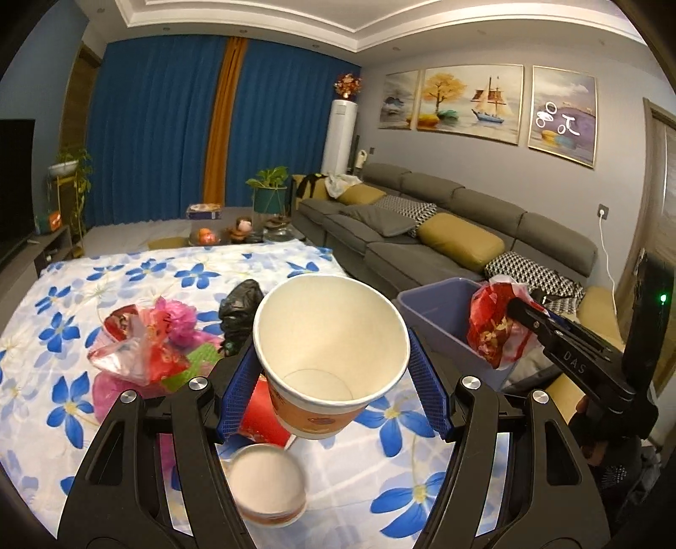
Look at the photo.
Pixel x=437, y=128 or pixel x=236, y=188, farther from camera?
=> pixel x=236, y=188
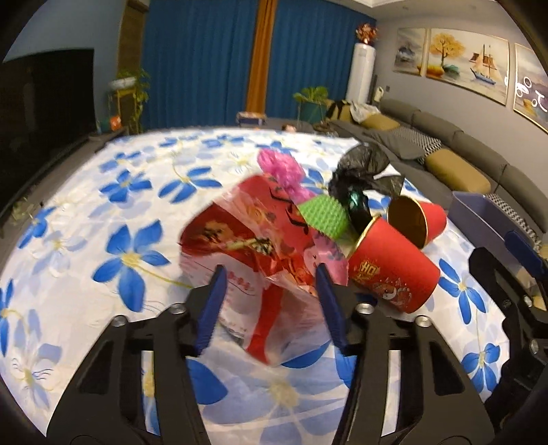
Pixel x=172, y=188 or pixel x=245, y=353, farther from camera?
=> pixel x=172, y=188
